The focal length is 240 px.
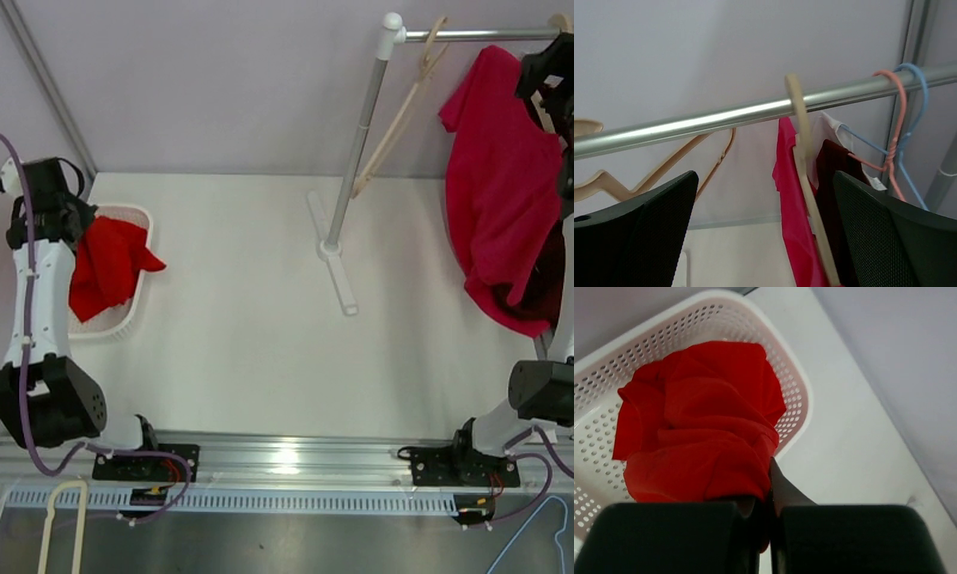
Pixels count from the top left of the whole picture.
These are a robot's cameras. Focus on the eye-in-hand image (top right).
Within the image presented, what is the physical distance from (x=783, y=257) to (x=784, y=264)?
0.02 metres

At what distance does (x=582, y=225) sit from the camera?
6.1 centimetres

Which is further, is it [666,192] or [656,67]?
[656,67]

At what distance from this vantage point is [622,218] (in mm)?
73

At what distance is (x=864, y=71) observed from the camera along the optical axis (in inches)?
16.82

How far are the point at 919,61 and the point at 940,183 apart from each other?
210mm

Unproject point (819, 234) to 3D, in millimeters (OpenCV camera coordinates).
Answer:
(47, 82, 213)

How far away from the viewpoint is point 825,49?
1.314 ft

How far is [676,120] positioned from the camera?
0.19m

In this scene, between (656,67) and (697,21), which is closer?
(697,21)

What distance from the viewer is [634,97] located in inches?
17.85

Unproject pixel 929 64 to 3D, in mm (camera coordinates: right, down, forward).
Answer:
(269, -134, 387)

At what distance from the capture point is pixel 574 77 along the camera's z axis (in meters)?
0.42

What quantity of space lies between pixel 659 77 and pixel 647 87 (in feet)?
0.12

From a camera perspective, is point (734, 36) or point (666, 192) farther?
point (734, 36)

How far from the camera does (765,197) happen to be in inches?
26.24

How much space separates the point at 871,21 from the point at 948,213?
319mm
